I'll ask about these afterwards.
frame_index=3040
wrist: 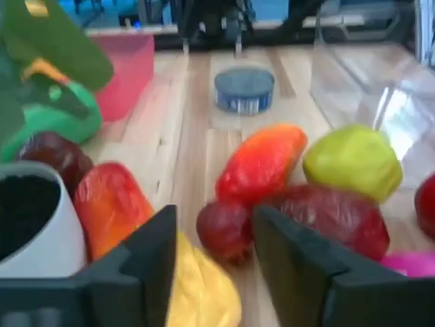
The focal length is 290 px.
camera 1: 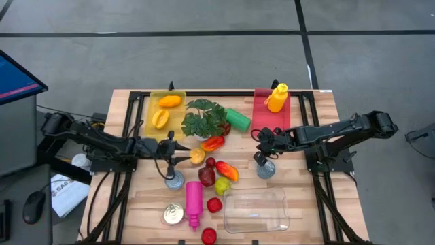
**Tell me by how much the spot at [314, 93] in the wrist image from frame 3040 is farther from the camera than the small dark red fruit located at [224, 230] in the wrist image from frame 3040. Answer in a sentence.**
Depth difference is 0.225 m.

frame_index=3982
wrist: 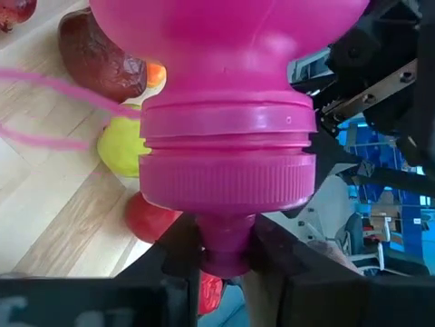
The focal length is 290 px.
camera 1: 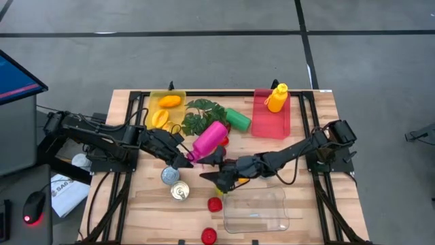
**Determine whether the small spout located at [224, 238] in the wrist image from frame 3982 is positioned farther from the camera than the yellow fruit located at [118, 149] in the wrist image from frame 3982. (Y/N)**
N

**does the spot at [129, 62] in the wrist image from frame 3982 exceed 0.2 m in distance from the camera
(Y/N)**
Y

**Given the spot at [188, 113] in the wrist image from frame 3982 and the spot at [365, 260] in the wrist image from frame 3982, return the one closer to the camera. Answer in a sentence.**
The spot at [188, 113] in the wrist image from frame 3982 is nearer.

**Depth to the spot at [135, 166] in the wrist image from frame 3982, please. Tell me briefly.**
Somewhere near 0.279 m.

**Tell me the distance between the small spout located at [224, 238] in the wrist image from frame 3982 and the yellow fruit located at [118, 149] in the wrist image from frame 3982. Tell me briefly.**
Somewhere around 0.215 m.

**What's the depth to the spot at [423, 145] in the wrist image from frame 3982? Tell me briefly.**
About 0.094 m.

